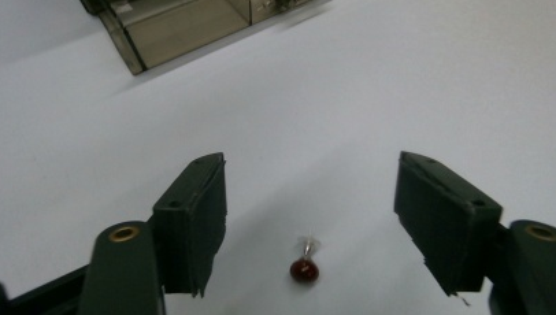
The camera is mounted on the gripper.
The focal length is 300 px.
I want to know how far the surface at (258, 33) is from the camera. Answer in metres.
0.193 metres
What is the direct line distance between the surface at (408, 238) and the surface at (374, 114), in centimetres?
6.9 centimetres
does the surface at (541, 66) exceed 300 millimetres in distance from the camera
no
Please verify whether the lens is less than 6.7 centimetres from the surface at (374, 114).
no
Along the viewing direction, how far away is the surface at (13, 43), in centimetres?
18.1 centimetres
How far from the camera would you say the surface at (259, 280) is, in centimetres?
12.2 centimetres
